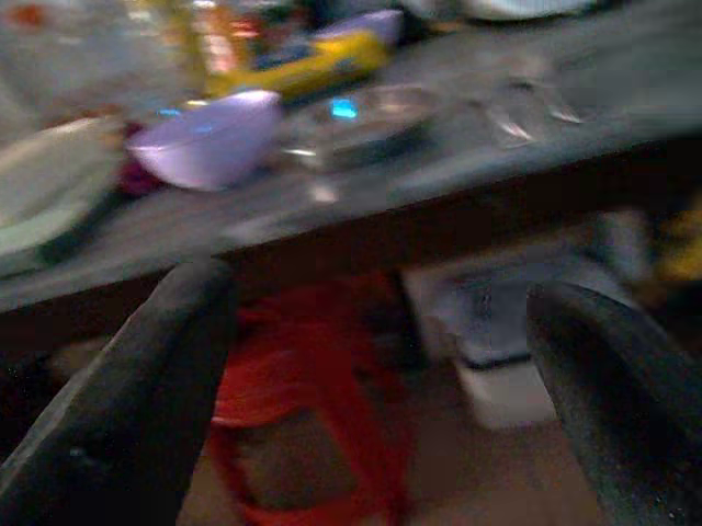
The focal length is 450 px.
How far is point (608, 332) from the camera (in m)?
0.072
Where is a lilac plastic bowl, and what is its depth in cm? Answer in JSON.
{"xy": [211, 147], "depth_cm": 37.2}
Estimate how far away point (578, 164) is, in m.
0.306
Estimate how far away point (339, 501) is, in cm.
78.6
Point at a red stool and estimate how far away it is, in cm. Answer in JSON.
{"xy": [289, 367], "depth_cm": 60.3}
